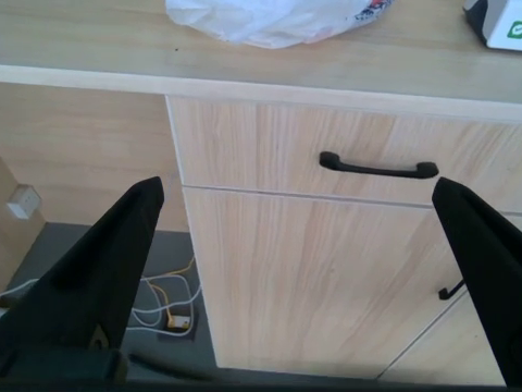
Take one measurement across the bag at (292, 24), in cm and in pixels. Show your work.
True size ≈ 19.0 cm
Edges: (179, 24), (364, 24)
Apparent size = 364 − 179 = 185 px
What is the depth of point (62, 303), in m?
0.08
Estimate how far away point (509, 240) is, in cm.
9.9
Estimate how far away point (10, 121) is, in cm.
98.0
